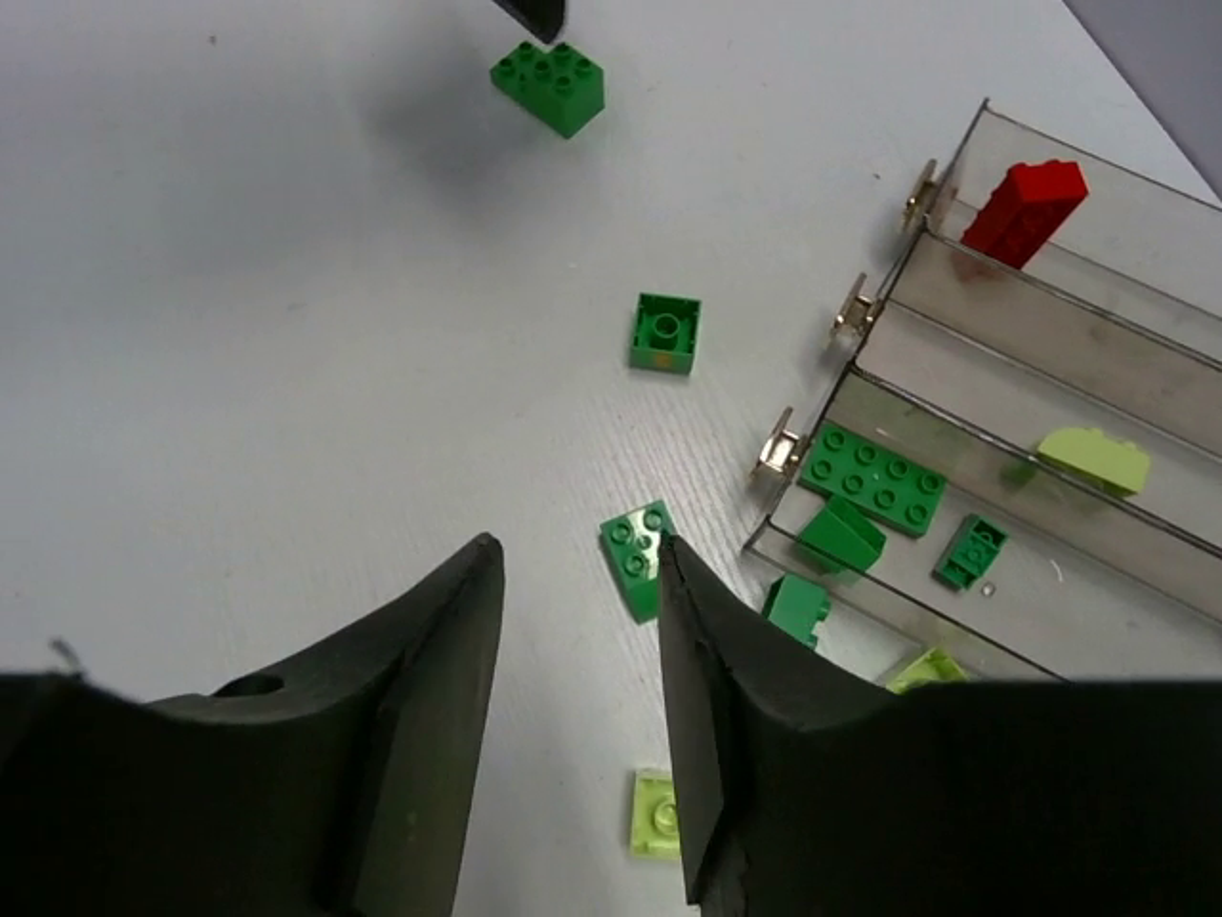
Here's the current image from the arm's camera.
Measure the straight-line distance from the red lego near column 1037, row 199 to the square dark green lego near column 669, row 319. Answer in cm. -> I'd say 17.6 cm.
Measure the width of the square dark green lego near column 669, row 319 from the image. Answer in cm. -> Probably around 3.1 cm.
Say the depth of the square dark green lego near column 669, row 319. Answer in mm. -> I'd estimate 374 mm.
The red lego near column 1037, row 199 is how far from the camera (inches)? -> The camera is 13.3 in from the red lego near column 1037, row 199.
